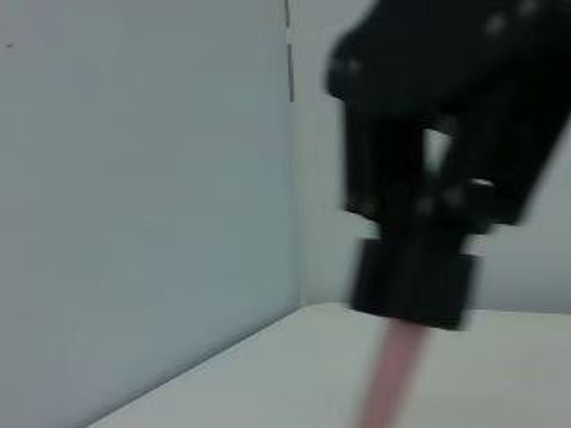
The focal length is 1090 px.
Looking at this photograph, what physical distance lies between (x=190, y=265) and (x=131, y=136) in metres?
0.10

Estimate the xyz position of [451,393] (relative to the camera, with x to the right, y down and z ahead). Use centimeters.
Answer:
(9.2, 9.9, 60.8)

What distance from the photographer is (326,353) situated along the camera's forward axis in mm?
698

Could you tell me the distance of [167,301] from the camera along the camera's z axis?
0.65 meters

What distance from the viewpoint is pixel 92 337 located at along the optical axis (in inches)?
22.97

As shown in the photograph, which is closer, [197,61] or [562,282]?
[197,61]

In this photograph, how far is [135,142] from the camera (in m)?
0.62

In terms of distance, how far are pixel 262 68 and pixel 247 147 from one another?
59 millimetres

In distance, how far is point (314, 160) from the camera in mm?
815

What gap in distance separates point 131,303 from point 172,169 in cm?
8.8

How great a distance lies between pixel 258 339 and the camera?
2.431 ft

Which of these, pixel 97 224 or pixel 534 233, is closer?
pixel 97 224

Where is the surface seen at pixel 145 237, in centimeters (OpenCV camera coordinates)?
(-8.1, 1.4, 62.8)

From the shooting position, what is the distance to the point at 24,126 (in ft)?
1.73

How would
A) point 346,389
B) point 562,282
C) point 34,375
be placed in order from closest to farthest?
point 34,375, point 346,389, point 562,282

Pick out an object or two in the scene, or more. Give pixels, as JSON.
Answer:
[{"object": "pink spoon", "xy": [383, 398]}]

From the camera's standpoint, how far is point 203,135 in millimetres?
686

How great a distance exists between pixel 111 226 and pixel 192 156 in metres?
0.10
